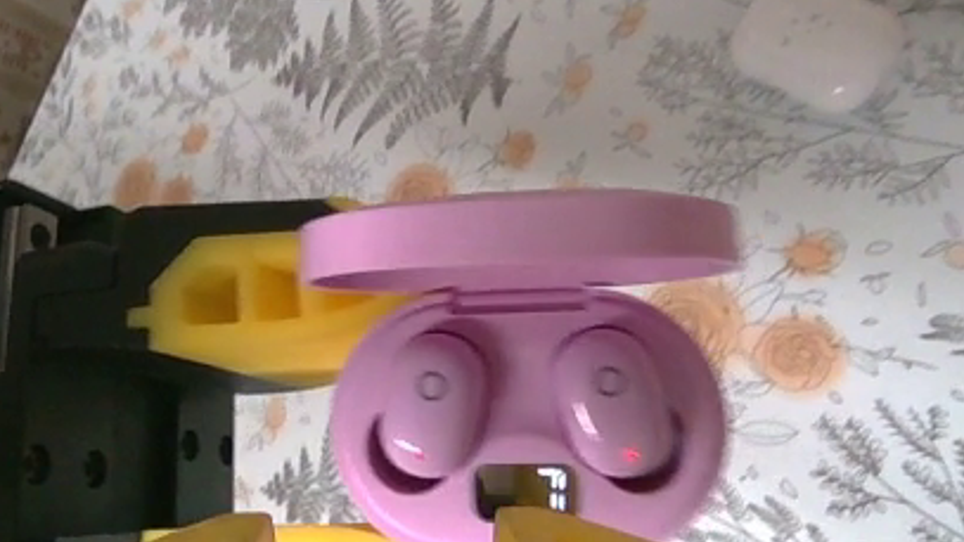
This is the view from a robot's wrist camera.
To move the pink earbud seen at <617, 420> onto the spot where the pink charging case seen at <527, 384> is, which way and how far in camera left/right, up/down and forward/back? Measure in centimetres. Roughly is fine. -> 1 left, then 0 up, then 1 forward
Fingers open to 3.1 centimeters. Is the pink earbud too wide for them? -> No.
